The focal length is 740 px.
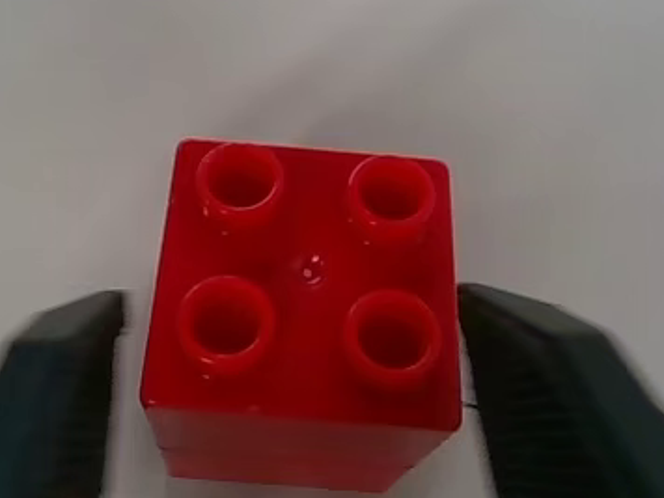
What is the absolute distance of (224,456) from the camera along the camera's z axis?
0.323 feet

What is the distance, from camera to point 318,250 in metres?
0.095

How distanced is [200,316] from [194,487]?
1.53 inches

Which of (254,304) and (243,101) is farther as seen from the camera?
(243,101)

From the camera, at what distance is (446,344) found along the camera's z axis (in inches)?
3.57

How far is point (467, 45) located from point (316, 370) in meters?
0.100

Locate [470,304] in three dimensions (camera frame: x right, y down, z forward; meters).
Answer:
(0.018, 0.007, 0.099)

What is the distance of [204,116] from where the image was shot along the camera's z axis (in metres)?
0.145

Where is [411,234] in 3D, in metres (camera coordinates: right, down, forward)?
(0.010, -0.002, 0.094)

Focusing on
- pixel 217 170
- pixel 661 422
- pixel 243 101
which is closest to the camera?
pixel 661 422

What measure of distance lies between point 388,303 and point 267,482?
0.137 feet

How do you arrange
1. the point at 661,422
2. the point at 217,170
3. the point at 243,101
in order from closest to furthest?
the point at 661,422, the point at 217,170, the point at 243,101

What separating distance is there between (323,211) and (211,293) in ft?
0.063

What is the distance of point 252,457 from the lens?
99 millimetres

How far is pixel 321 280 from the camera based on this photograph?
0.093m

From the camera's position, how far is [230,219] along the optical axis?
9.0 cm

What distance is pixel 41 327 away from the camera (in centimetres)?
8.5

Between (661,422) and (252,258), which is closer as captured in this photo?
(661,422)

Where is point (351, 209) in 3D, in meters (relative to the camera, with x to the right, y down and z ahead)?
(0.002, -0.005, 0.094)

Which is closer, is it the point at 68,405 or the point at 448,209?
the point at 68,405

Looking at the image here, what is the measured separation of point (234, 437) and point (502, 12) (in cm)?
11.9

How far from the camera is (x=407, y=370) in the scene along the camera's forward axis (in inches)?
3.27
